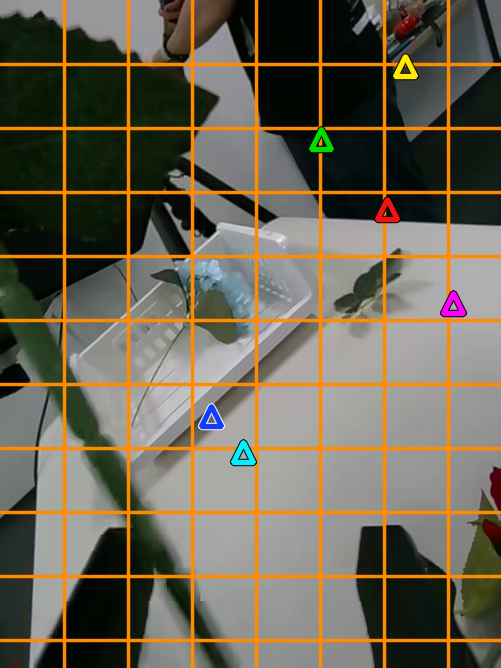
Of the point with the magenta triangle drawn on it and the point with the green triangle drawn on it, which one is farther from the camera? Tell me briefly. Farther: the point with the green triangle drawn on it
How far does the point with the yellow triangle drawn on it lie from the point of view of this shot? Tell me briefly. Approximately 242.7 cm.
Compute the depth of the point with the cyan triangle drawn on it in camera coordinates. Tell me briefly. That's 47.3 cm.
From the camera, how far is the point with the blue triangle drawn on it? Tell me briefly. It's about 55.5 cm away.
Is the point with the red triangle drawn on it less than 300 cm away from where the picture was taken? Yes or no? Yes.
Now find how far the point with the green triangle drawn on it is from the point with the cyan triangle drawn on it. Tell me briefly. That's roughly 89.5 cm.
